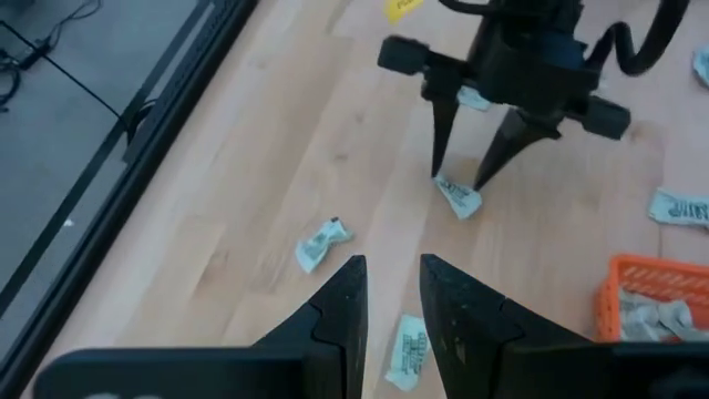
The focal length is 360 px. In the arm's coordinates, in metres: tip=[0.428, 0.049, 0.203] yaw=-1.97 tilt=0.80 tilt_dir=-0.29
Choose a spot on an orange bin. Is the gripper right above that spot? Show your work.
Orange bin: at (668, 280)
Where the gripper would land: (399, 333)
Gap right in the picture ≈ 0.190 m
Gap up in the picture ≈ 0.027 m
Picture right, in the arm's axes = (cos(yaw), sin(yaw)) = (cos(-1.97), sin(-1.97)) = (-0.389, -0.921)
Picture up, in the arm's axes = (-sin(yaw), cos(yaw)) = (0.921, -0.389)
Move = gap right × picture right + gap up × picture up = 0.190 × (-0.389, -0.921) + 0.027 × (0.921, -0.389) = (-0.049, -0.185) m
New position = tip + move = (0.428, 0.049) + (-0.049, -0.185) = (0.379, -0.136) m
Length of the move = √((-0.049)² + (-0.185)²) = 0.191 m
Lined up (within 0.02 m)? 0.191 ≥ 0.02, so no
